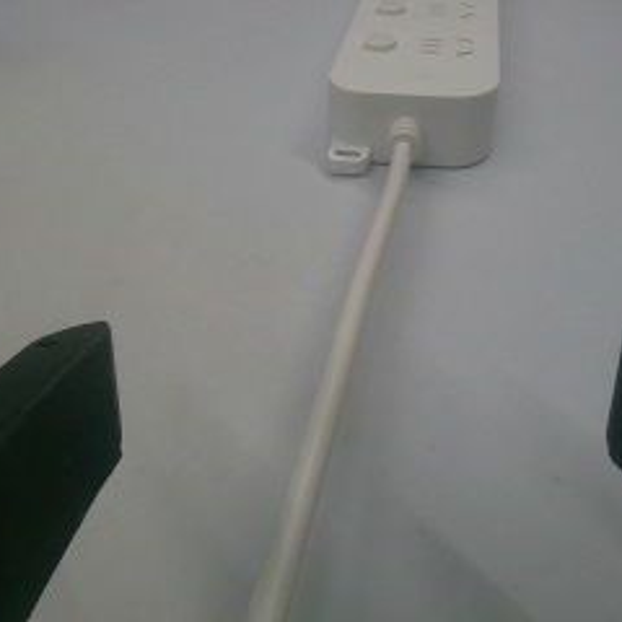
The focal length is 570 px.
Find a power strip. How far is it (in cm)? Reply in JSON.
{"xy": [415, 63], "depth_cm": 22.8}
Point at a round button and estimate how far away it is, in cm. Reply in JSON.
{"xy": [379, 42], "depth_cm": 24.1}
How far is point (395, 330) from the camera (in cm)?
17.2
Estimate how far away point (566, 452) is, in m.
0.142
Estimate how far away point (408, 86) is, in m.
0.214
